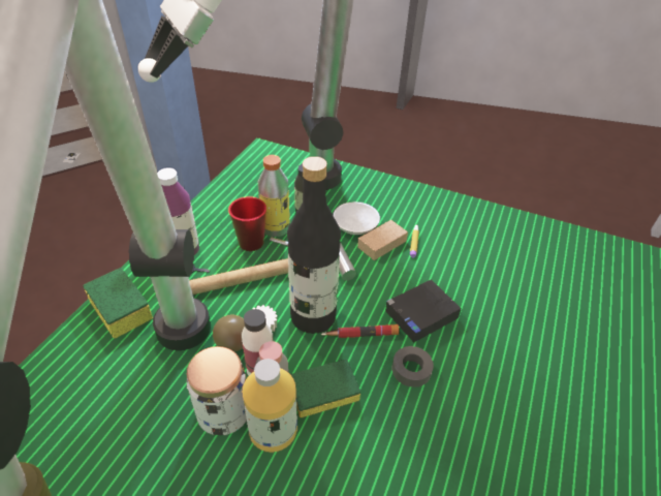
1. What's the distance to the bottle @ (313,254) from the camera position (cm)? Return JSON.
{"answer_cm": 69.8}
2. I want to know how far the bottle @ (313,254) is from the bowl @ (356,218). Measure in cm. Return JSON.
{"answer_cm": 34.3}
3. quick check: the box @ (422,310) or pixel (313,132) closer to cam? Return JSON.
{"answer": "box @ (422,310)"}
